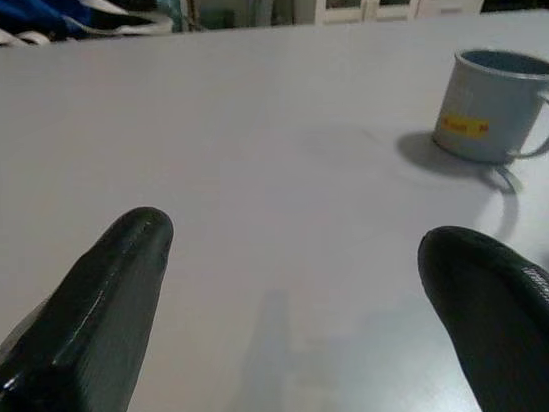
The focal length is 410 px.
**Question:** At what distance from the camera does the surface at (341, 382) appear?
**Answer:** 18.6 centimeters

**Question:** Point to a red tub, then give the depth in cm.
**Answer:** Not visible

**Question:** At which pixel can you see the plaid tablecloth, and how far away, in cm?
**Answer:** No plaid tablecloth visible

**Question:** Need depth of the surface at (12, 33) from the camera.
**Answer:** 67.3 centimeters

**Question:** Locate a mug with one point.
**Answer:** (489, 105)

